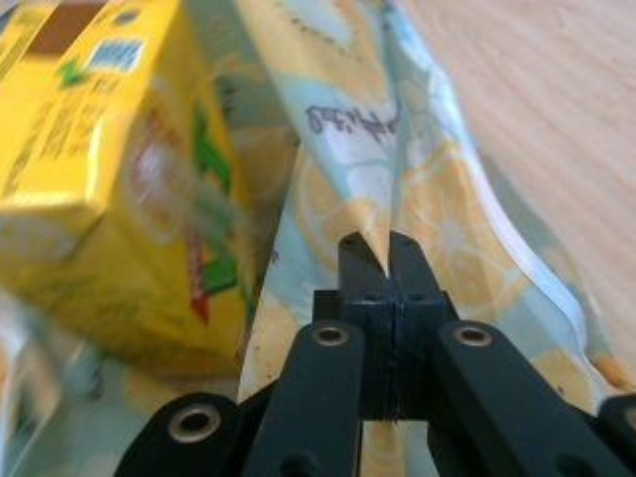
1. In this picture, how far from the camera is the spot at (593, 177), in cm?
Somewhere near 19.5 cm.
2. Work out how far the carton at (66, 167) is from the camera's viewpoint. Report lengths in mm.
Roughly 79 mm from the viewpoint.
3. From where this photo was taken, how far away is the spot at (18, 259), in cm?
Roughly 8.7 cm from the viewpoint.
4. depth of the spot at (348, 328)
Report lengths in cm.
Roughly 7.3 cm from the viewpoint.
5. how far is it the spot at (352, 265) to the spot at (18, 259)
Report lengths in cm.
Straight line: 6.6 cm.
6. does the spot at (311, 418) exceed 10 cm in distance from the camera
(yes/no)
No
